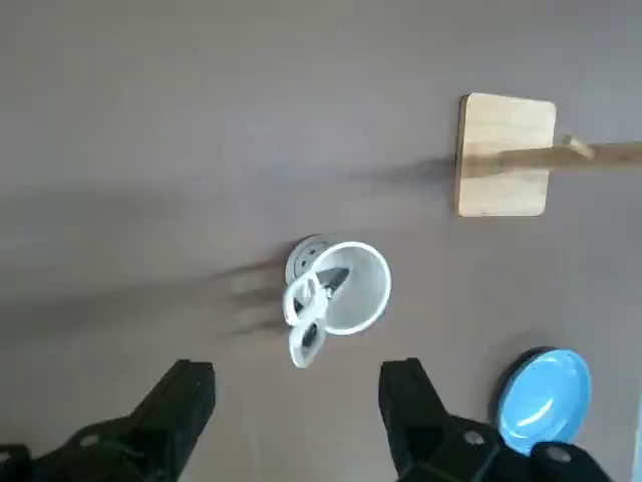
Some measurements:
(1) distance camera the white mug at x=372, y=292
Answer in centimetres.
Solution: 42.6cm.
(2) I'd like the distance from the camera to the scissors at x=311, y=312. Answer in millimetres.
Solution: 349mm.
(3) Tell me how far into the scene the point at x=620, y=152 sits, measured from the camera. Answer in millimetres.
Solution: 384mm.
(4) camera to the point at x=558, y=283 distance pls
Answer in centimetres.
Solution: 62.5cm.
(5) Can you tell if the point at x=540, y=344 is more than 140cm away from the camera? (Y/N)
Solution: N.
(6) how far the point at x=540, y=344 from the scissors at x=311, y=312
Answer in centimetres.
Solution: 47.6cm.
